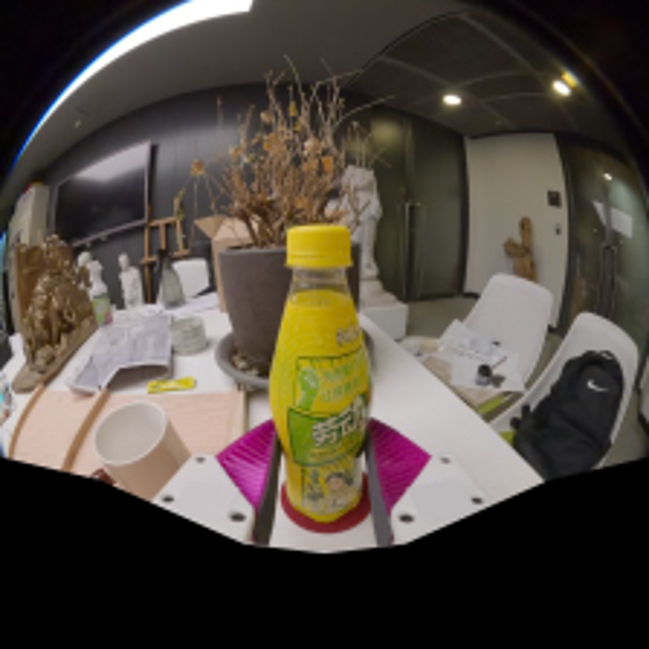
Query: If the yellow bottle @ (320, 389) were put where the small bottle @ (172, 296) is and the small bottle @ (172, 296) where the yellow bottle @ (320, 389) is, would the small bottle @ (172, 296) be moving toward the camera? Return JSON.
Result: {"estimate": "yes"}
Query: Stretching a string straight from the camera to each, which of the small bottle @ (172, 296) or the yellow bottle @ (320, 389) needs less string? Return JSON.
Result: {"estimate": "the yellow bottle"}
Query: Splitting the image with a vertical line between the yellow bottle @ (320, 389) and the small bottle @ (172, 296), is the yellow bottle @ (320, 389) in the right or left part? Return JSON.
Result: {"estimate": "right"}
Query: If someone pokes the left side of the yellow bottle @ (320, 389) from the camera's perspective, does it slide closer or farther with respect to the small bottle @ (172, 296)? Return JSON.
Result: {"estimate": "farther"}
